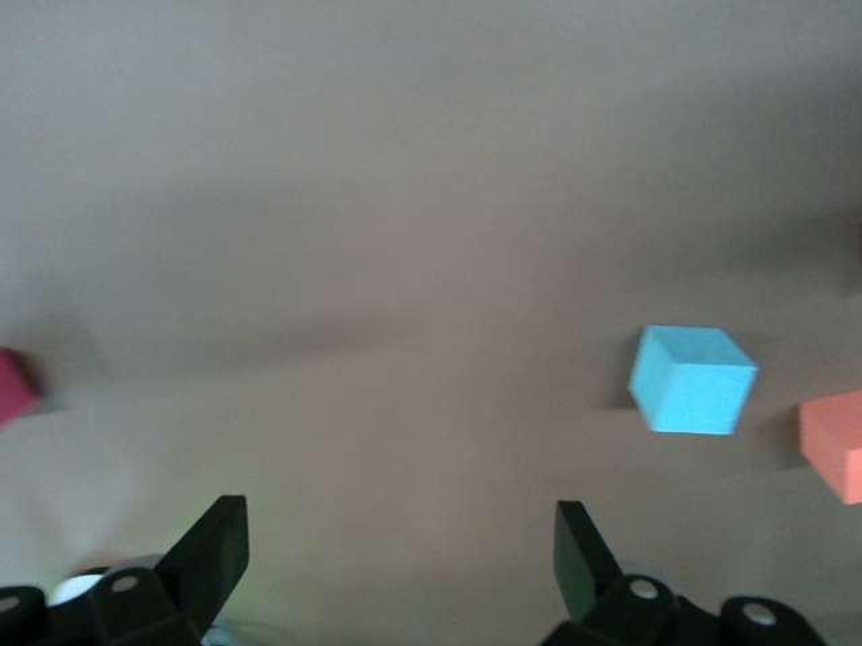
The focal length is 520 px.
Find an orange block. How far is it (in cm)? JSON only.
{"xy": [835, 446], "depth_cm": 40.4}
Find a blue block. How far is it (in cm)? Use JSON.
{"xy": [690, 381], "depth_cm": 36.6}
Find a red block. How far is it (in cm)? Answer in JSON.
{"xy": [11, 384], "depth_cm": 45.9}
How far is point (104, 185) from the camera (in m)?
0.38
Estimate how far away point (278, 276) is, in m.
0.41
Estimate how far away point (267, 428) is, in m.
0.48
